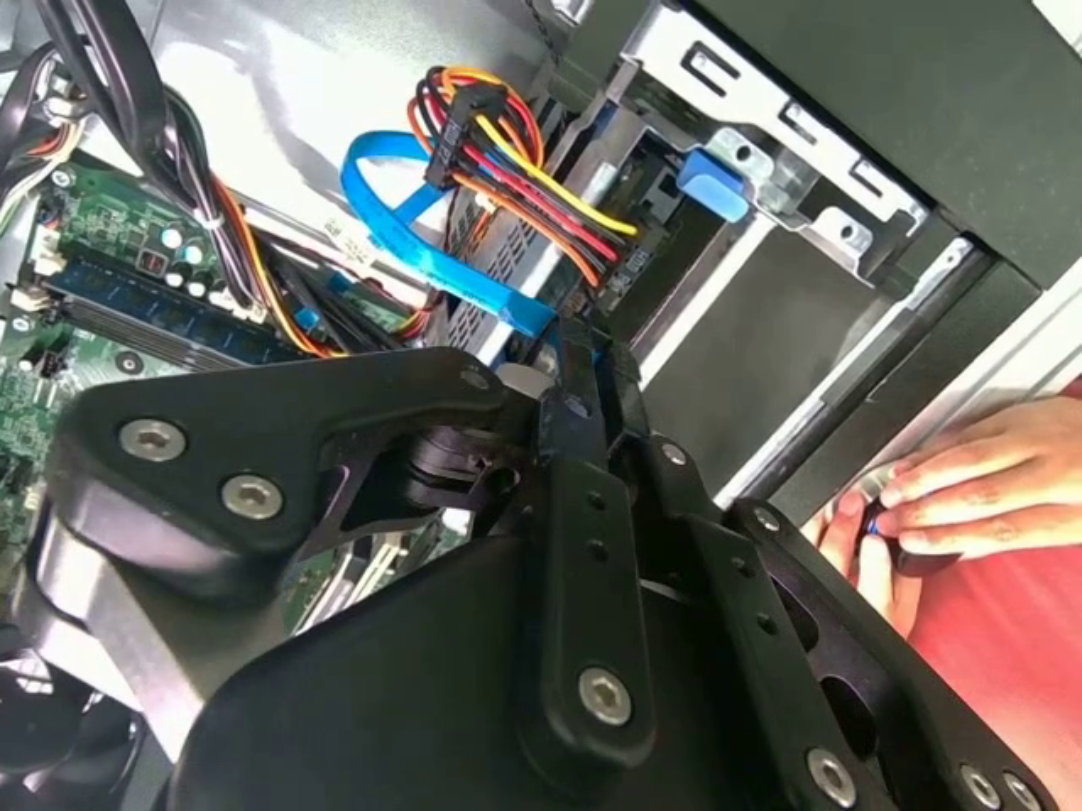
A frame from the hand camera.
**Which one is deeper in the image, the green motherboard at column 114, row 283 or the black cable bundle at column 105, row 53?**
The green motherboard, I'd say.

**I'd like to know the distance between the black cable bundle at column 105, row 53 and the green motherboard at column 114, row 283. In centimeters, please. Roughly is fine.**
Straight line: 15 cm.

